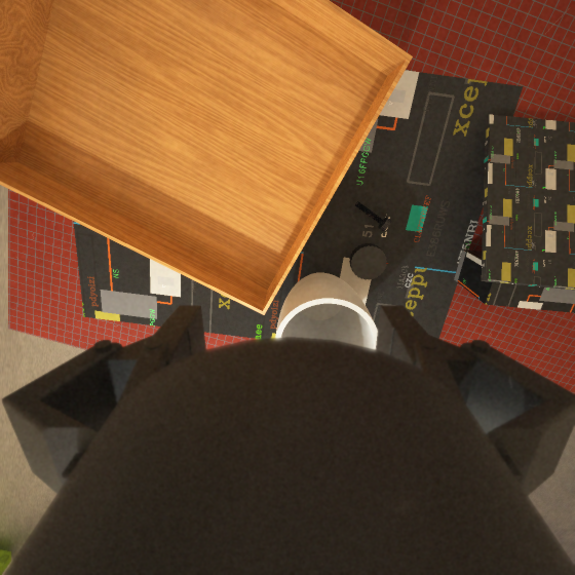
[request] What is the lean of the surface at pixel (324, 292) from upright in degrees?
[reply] 1
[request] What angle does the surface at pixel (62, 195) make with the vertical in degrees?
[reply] 0
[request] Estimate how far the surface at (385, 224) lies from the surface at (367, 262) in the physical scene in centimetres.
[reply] 4.6
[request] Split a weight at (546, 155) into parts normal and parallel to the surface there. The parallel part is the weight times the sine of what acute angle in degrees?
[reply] 28
